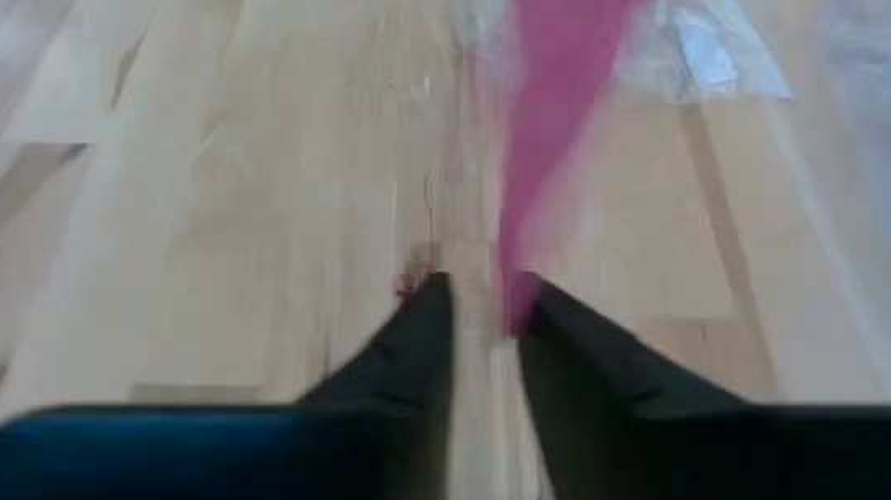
[INFO] Hand cam up/down from the gripper axis for the bandage located at [576, 69]: Up.
[INFO] the bandage located at [576, 69] offset from the gripper tips along pointing direction: 0.171 m.
[INFO] left/right shift for the bandage located at [576, 69]: 0.057 m right.
